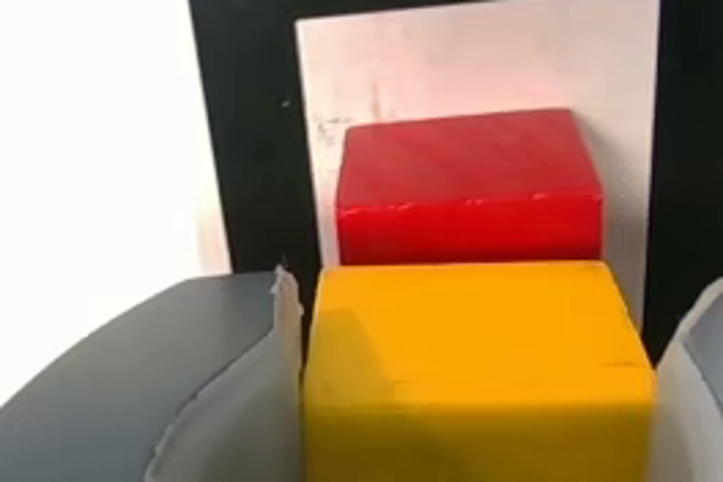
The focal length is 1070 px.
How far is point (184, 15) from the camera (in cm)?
18.6
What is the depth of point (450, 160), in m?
0.172
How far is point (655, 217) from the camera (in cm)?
19.9
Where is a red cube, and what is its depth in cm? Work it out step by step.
Location: (499, 187)
Opposite edges: (337, 192), (597, 183)
Size in the image = sqrt((597 - 337)^2 + (192 - 183)^2) = 260 px
Actual size ≈ 3.9 cm
Depth = focal length * actual size / size in the image = 1070 * 3.9 / 260 = 16.1 cm
